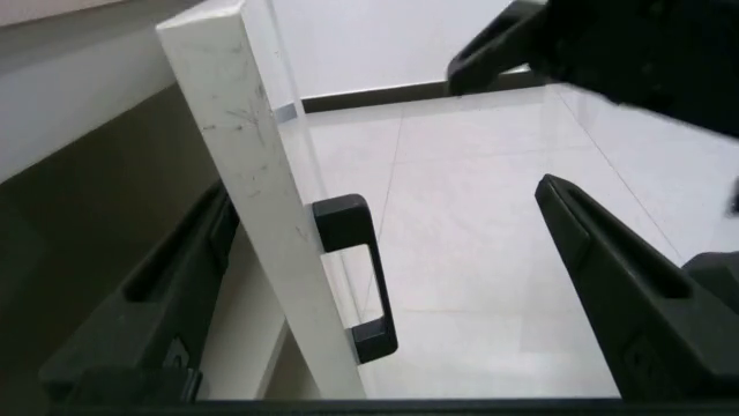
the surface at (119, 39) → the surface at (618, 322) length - 31.7 centimeters
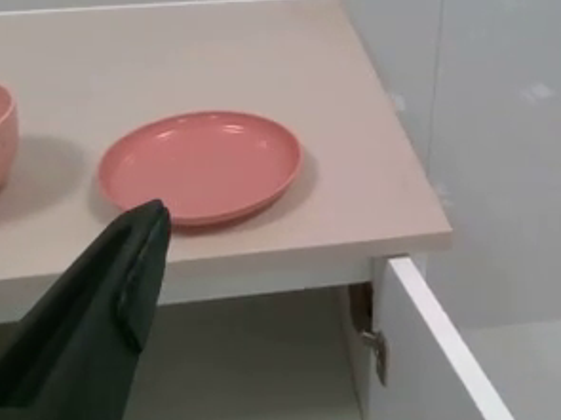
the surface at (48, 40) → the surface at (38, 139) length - 26.8 centimeters
